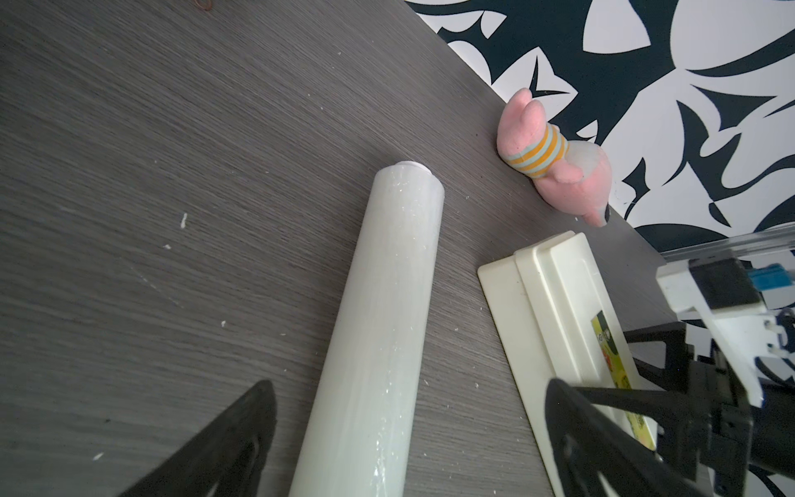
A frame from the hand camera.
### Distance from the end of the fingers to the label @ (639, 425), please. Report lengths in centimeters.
~28.3 cm

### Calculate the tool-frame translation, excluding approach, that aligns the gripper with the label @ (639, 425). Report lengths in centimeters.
21.2 cm to the right, then 16.5 cm down

